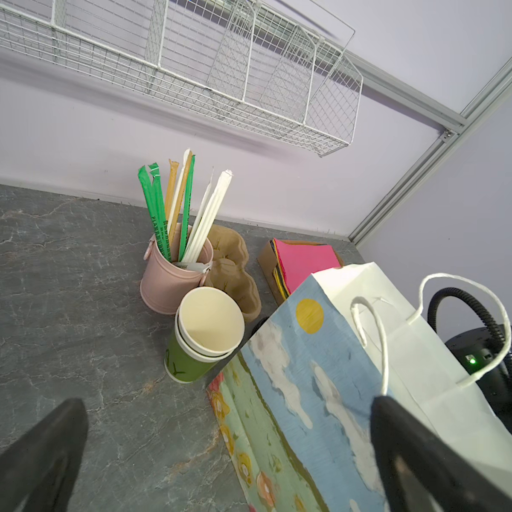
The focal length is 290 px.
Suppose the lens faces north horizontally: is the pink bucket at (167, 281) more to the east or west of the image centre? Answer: west
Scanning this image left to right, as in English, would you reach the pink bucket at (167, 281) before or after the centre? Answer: before
